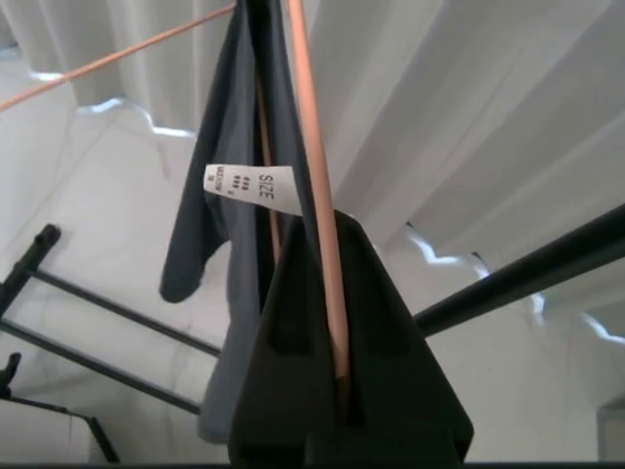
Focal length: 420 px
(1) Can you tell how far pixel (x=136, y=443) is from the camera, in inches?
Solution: 37.8 inches
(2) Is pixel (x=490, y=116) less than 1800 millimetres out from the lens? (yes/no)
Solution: Yes
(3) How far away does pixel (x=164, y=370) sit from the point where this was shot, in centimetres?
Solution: 103.8 centimetres
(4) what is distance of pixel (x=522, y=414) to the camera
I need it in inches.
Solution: 49.9 inches
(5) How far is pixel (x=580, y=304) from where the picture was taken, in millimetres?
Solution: 1361 millimetres
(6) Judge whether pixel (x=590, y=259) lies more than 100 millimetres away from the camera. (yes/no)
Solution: Yes
